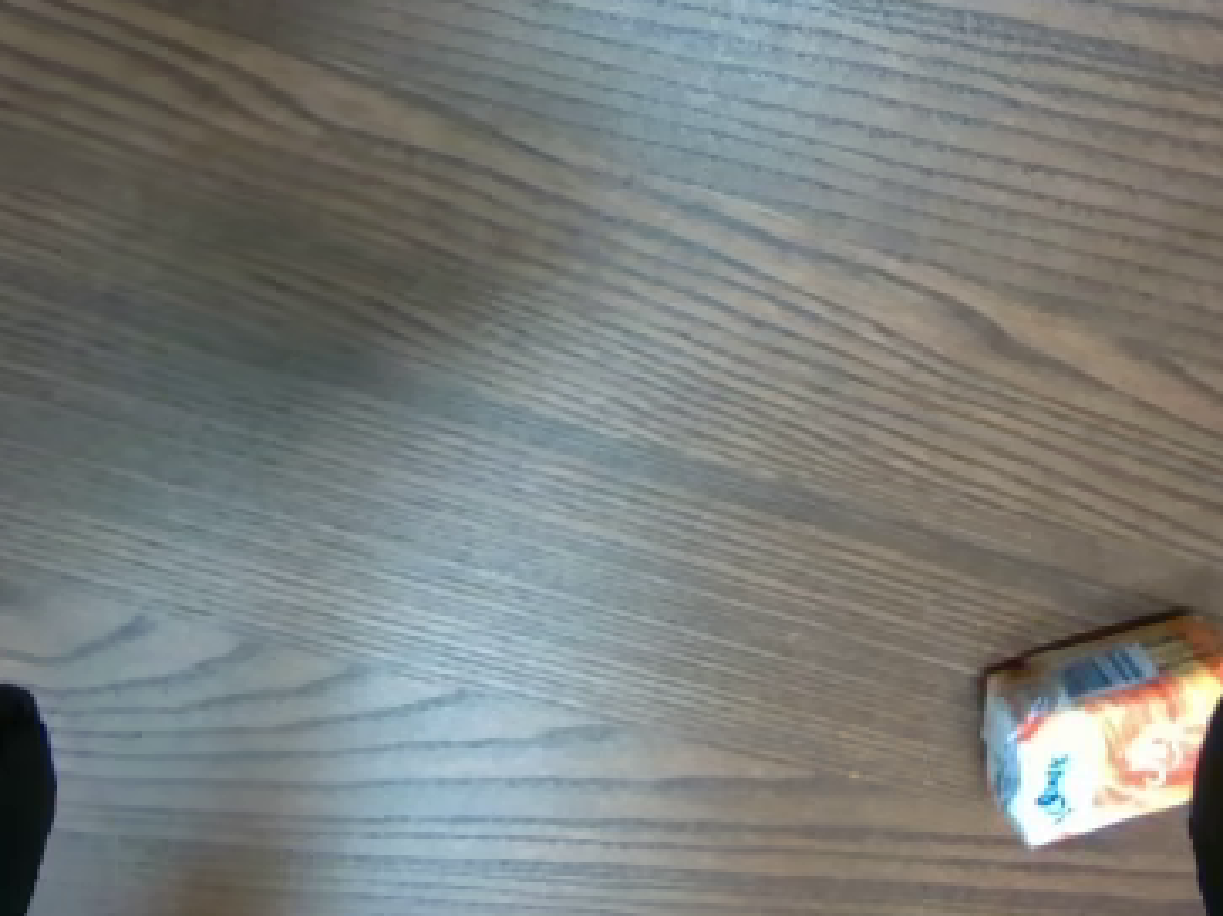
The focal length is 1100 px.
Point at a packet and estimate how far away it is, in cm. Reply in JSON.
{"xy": [1096, 712], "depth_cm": 32.3}
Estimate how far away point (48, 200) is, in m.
0.271
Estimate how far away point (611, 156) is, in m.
0.283
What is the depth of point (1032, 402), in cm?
32.0
